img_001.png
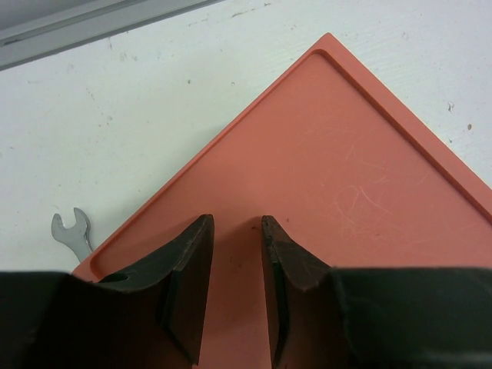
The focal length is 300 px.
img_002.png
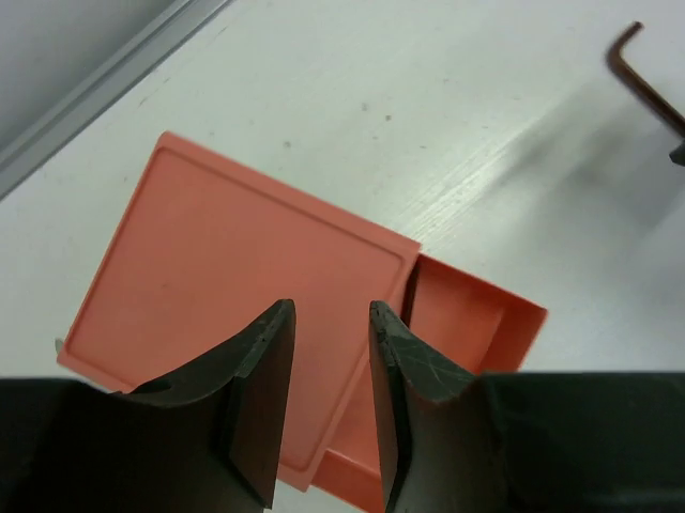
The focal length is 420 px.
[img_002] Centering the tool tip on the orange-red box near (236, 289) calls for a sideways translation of 6.9 cm left.
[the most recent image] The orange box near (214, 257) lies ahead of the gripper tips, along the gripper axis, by 10.3 cm.
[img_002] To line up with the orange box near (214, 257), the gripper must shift left.
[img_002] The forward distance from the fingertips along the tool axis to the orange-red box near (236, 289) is 8.6 cm.
